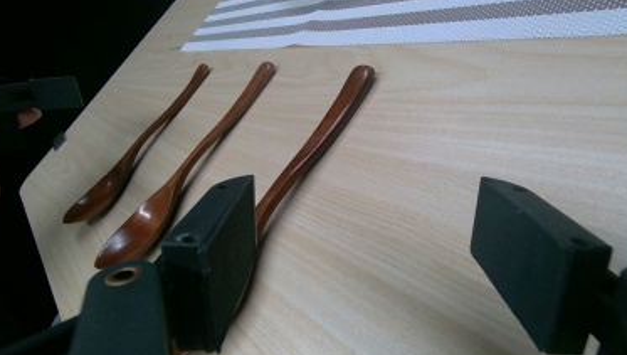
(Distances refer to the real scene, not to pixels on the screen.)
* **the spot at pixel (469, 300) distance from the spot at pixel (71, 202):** 40 cm
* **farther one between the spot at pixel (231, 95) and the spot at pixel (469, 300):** The spot at pixel (231, 95)
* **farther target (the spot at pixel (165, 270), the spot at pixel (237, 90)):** The spot at pixel (237, 90)
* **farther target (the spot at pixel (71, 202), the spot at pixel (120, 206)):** The spot at pixel (71, 202)
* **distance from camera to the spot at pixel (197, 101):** 33 cm
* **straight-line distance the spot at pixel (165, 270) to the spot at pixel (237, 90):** 25 cm
